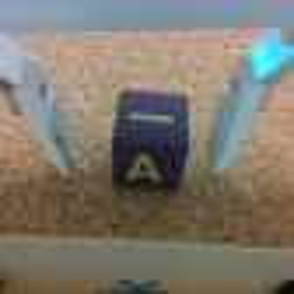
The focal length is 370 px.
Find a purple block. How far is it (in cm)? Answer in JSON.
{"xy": [152, 148], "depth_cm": 16.7}
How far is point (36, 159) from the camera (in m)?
0.199
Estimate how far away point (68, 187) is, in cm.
19.0
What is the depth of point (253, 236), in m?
0.181
